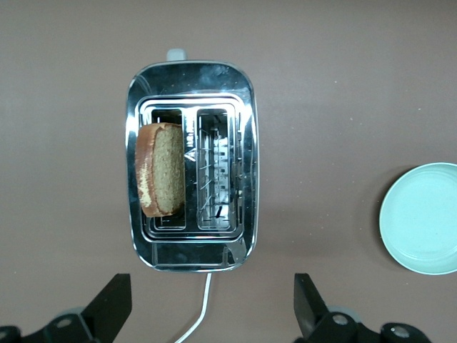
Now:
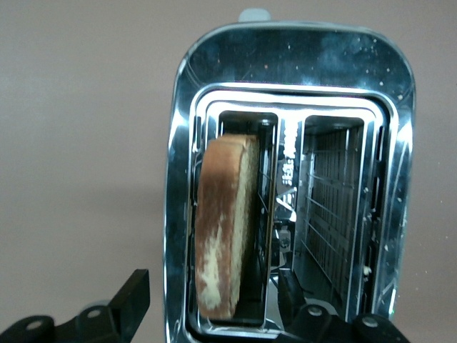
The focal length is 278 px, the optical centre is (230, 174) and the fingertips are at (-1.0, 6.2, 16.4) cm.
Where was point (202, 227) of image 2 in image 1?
[138, 165]
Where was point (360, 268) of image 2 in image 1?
[234, 190]
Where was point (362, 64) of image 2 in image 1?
[222, 80]
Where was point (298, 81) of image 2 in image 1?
[189, 91]
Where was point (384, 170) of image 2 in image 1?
[240, 135]
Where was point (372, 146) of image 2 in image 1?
[233, 122]
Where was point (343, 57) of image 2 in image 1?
[212, 77]
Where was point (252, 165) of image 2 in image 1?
[177, 140]
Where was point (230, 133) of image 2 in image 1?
[160, 122]
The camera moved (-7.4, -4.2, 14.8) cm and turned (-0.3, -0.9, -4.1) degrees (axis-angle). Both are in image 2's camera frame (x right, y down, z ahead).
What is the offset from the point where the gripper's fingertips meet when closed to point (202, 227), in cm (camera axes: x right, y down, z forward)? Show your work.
Same point in image 1: (138, 165)
Lens distortion: small
Without the rotation = (138, 165) rotated by (0.3, 0.9, 4.1) degrees = (144, 157)
Disparity in y = 157 - 227 = -70 px
Pixels from centre = 157 - 174 = -17 px
Depth = (focal length · move down - pixels from centre · move ahead) / disparity = (278 · (-4.2) - (-17) · 14.8) / (-70) = (-1167.6 - (-251.6)) / (-70) = -916 / (-70) = 13.1 cm
Right of the camera = (x - centre x) · depth / focal length = (202 - 230) · 13.1 / 278 = -1.3 cm
Down from the camera = (y - centre y) · depth / focal length = (227 - 174) · 13.1 / 278 = 2.5 cm
From the fingertips = (right, down, depth) - fingertips = (-1.3, 2.5, 13.1) - (-1.0, 6.2, 16.4) = (-0.3, -3.7, -3.3) cm
If I closed now, would that point be between the fingertips? no
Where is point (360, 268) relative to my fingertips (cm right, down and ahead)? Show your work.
Same point in image 1: (234, 190)
Lens distortion: small
Without the rotation = (234, 190) rotated by (0.3, 0.9, 4.1) degrees = (237, 189)
Disparity in x = 237 - 360 = -123 px
Pixels from centre = 237 - 230 = 7 px
Depth = (focal length · move right - pixels from centre · move ahead) / disparity = (278 · (-7.4) - 7 · 14.8) / (-123) = (-2057.2 - 103.6) / (-123) = -2160.8 / (-123) = 17.6 cm
Right of the camera = (x - centre x) · depth / focal length = (360 - 230) · 17.6 / 278 = 8.2 cm
Down from the camera = (y - centre y) · depth / focal length = (268 - 174) · 17.6 / 278 = 6.0 cm
From the fingertips = (right, down, depth) - fingertips = (8.2, 6.0, 17.6) - (-1.0, 6.2, 16.4) = (9.2, -0.2, 1.2) cm
If I closed now, would that point be between the fingertips? no
